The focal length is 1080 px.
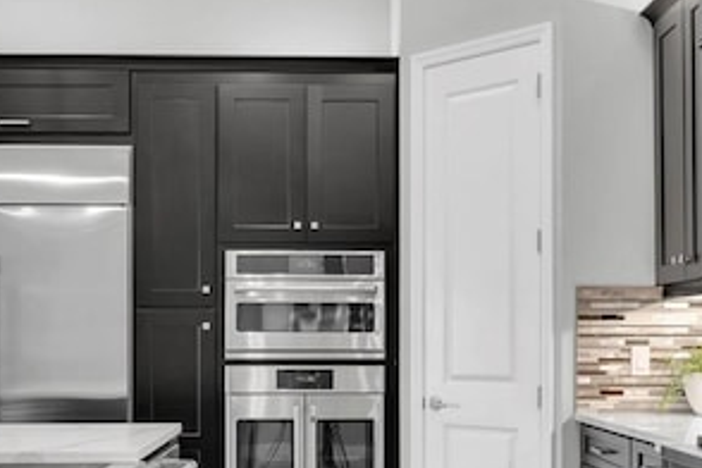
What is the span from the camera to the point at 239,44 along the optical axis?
5.88 m

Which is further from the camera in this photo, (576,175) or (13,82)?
(13,82)

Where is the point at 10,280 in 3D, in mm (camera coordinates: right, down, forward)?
(-1615, 223, 5136)

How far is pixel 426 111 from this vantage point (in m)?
4.97

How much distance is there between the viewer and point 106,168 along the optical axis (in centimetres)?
526

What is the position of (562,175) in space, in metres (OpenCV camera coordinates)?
(0.87, -0.24, 4.51)

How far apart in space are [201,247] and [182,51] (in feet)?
3.88

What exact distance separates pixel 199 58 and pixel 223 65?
12 cm

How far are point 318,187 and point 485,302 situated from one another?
112cm

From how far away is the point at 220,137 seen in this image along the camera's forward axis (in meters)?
5.36

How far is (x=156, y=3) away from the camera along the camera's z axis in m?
5.89

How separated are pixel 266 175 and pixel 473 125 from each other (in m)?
1.11

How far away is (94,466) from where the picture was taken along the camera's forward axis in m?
2.77

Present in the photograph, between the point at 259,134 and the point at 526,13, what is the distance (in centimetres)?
143

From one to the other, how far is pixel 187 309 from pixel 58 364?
66 centimetres

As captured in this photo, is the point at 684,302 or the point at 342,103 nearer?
the point at 684,302

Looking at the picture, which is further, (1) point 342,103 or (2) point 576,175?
(1) point 342,103

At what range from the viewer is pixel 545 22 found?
4.64 meters

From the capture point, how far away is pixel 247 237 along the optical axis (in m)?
5.30

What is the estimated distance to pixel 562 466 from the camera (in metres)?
4.37

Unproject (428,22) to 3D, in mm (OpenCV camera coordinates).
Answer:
(350, -946, 5008)
